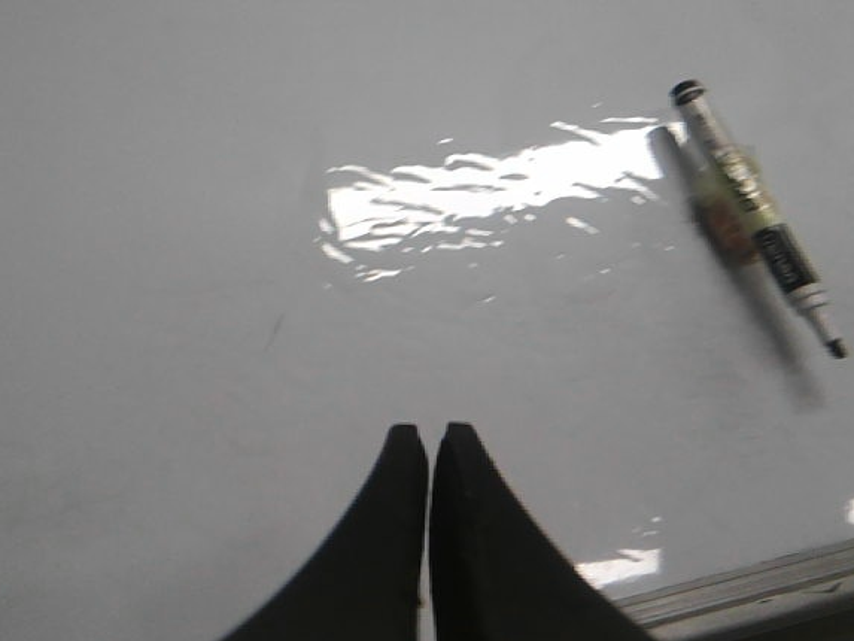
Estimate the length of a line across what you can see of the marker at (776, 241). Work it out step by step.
True size ≈ 13.6 cm
Opposite edges: (684, 82), (842, 356)
Size in pixels = √((842 - 684)² + (356 - 82)²) = 316 px
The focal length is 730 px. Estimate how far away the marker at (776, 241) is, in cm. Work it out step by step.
Depth = focal length · true size / size in pixels = 730 · 13.6 / 316 = 31.4 cm
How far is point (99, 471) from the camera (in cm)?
27.1
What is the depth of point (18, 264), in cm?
30.2
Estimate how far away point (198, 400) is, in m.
0.284
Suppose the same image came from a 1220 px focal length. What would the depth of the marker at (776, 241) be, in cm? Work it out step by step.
Depth = focal length · true size / size in pixels = 1220 · 13.6 / 316 = 52.5 cm
